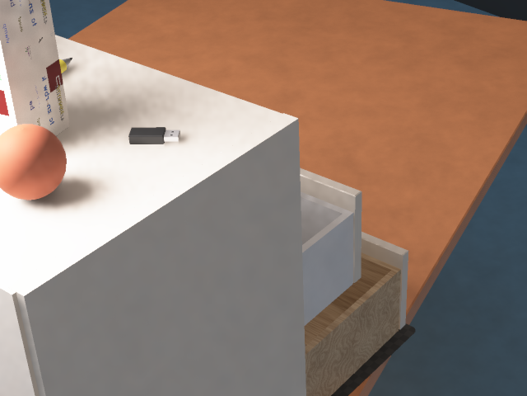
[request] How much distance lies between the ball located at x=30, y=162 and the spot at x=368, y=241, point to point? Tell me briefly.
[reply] About 0.547 meters apart.
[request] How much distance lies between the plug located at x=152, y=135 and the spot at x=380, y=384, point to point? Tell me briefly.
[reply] About 1.372 meters apart.
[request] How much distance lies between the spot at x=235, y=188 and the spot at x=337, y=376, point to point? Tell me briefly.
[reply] About 0.392 meters apart.
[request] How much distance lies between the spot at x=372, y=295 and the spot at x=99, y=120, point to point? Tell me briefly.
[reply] About 0.416 meters apart.
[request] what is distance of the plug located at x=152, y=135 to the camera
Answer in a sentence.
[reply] The depth is 0.823 meters.
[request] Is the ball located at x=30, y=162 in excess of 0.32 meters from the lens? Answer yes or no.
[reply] Yes.
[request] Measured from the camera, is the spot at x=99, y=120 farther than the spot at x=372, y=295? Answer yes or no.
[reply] No.
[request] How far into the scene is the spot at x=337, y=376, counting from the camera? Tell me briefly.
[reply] Depth: 1.131 meters.
